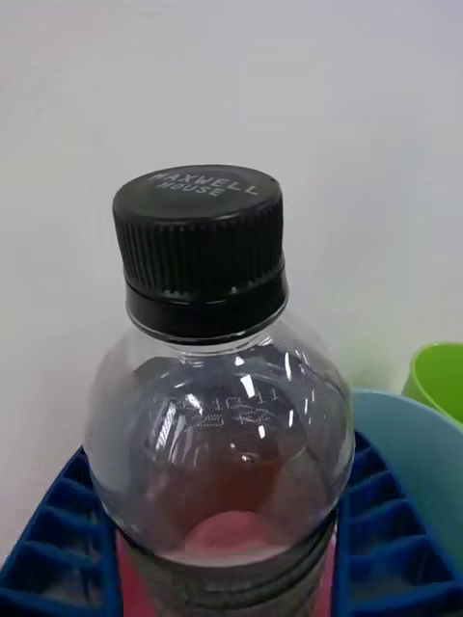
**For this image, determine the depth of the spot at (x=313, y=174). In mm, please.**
296

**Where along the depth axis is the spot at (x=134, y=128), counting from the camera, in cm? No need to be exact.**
23

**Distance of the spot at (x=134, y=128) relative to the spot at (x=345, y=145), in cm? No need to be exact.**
17

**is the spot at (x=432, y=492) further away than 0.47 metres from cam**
no

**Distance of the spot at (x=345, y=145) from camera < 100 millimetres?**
no

